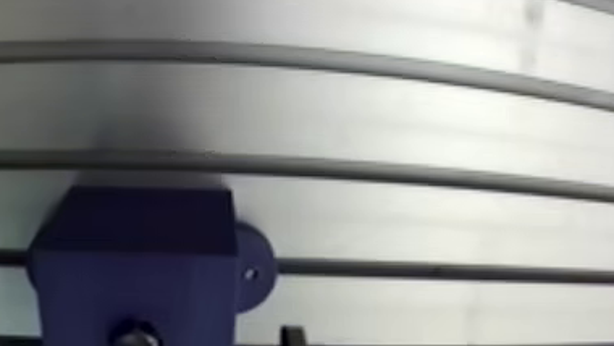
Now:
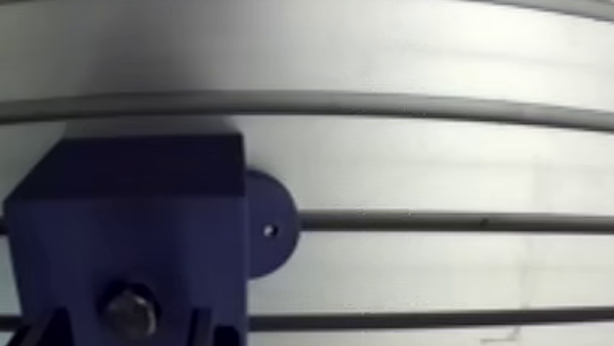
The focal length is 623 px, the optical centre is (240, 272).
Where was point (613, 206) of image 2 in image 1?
[552, 259]
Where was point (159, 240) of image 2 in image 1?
[164, 288]
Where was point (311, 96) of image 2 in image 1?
[291, 159]
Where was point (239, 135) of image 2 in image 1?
[229, 191]
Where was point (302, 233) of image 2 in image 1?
[279, 276]
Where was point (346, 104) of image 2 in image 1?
[322, 167]
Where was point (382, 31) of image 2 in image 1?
[356, 107]
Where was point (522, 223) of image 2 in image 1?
[470, 272]
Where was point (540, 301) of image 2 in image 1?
[484, 339]
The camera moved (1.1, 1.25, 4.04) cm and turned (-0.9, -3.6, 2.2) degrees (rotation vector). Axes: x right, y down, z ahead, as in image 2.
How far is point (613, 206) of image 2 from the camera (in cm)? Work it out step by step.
Same point in image 1: (552, 259)
Lens distortion: too large to triangulate
Depth: about 25.4 cm
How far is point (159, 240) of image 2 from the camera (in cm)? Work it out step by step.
Same point in image 1: (164, 288)
Lens distortion: small
Corrected for the turn = (164, 288) rotated by (0.9, 3.6, -2.2) degrees = (204, 280)
Parallax in x = 204 - 159 = 45 px
Pixels from centre = 204 - 240 = -36 px
Depth = (focal length * move right - pixels from centre * move ahead) / parallax = (623 * 1.1 - (-36) * 4.04) / 45 = (685.3 - (-145.44)) / 45 = 830.74 / 45 = 18.5 cm
